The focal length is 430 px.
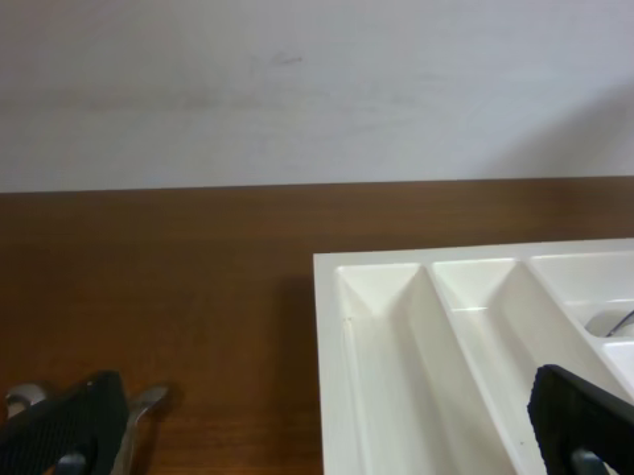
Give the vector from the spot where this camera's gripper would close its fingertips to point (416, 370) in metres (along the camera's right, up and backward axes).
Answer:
(0.072, -0.065, -0.221)

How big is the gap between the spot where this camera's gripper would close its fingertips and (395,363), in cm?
24.4

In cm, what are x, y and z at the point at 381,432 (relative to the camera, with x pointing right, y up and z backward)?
(4.2, -12.6, -27.5)

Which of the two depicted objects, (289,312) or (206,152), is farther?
(206,152)

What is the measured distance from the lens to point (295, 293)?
400 millimetres

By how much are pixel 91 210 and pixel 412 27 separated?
466 mm

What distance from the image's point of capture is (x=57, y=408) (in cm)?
7.5

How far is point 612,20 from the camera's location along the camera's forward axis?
1.669ft

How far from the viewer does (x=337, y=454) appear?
0.21 m

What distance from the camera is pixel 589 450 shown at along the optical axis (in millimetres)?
75

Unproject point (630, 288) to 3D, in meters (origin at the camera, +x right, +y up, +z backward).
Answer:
(0.270, -0.044, -0.356)

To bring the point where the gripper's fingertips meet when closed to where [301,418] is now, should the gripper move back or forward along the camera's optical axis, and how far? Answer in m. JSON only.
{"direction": "forward", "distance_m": 0.188}

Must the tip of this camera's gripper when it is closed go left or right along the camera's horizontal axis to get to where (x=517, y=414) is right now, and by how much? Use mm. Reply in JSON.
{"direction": "right", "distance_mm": 131}

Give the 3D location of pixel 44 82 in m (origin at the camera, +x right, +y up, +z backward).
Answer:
(-0.339, 0.193, -0.542)

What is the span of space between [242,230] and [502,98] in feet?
1.24

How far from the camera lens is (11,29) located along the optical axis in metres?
0.52

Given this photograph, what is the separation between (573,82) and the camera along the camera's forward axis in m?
0.54

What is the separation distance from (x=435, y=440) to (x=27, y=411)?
0.823 ft

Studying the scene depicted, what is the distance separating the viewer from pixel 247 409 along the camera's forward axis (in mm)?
291

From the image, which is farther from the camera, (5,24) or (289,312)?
(5,24)

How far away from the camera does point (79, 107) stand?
55.7 centimetres

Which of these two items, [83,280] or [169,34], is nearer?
[83,280]

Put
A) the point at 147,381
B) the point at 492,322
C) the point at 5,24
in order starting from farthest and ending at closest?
the point at 5,24 → the point at 492,322 → the point at 147,381

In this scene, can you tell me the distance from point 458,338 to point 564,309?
85mm

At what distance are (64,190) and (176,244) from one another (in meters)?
0.25

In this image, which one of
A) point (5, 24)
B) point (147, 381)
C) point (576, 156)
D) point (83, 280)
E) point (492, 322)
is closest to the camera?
point (147, 381)

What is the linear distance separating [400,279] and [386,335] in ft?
0.16
